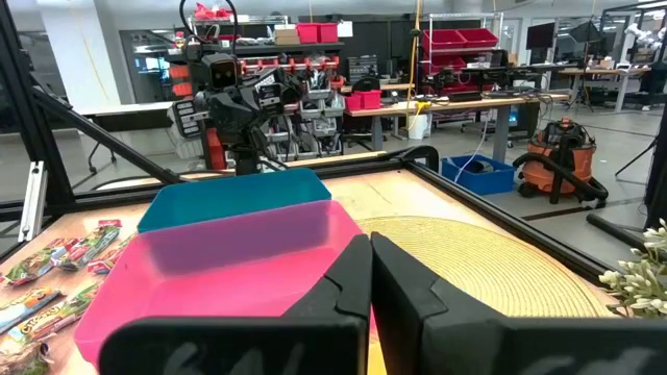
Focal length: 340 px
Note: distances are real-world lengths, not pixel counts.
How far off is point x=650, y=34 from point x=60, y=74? 22.7 ft
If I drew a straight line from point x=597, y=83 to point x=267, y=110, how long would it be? 18.3 ft
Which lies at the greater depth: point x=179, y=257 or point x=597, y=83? point x=597, y=83
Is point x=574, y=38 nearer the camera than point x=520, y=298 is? no
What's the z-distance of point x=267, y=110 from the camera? 1.9 ft
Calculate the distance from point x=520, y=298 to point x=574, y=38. 17.3 ft
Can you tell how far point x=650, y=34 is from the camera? 13.6 ft
